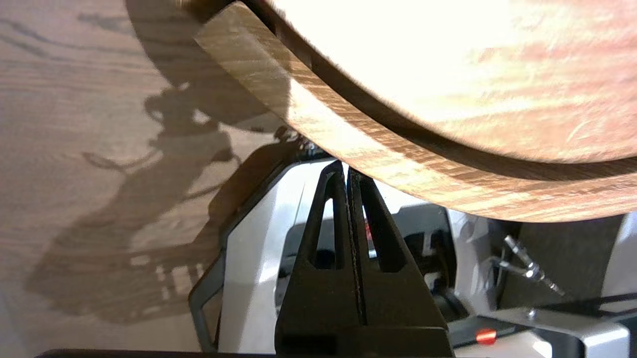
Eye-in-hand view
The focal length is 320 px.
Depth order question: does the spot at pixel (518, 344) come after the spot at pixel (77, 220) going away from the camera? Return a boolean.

false

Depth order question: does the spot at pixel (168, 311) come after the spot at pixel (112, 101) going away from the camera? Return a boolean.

true

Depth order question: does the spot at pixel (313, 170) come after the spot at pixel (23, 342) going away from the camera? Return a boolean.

false

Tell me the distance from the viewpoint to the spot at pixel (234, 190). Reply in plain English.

About 0.739 m from the camera.

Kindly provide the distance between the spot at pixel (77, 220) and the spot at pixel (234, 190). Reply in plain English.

Just about 0.335 m.

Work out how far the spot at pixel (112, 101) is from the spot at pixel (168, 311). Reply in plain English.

The distance is about 0.508 m.

